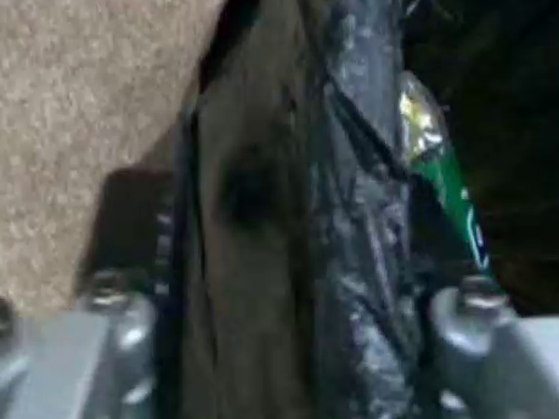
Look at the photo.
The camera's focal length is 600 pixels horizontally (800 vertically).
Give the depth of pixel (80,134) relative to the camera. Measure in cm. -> approx. 32.0 cm
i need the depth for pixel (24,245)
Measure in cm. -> approx. 29.2 cm
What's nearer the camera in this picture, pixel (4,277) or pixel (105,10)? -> pixel (4,277)
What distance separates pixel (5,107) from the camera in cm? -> approx. 29.8 cm
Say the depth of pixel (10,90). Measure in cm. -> approx. 30.2 cm
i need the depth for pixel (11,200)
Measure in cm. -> approx. 29.2 cm
